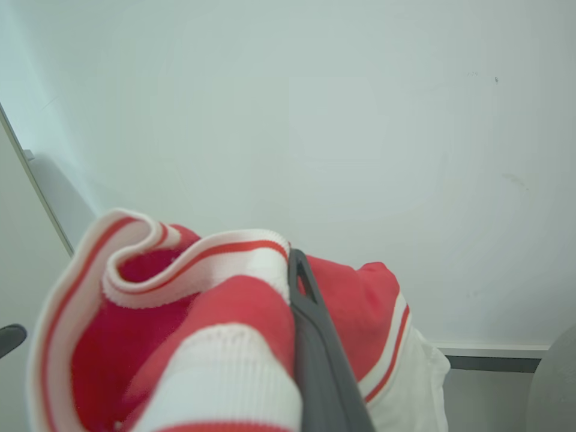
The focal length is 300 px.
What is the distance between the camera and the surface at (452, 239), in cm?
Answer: About 54.9 centimetres.
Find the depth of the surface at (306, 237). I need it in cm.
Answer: About 67.1 centimetres.
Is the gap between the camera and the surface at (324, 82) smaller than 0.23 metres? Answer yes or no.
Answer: No.
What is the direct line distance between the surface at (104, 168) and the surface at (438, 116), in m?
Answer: About 0.849 metres.
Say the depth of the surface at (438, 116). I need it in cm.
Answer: About 48.8 centimetres.
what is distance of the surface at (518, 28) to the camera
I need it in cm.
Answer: About 41.0 centimetres.
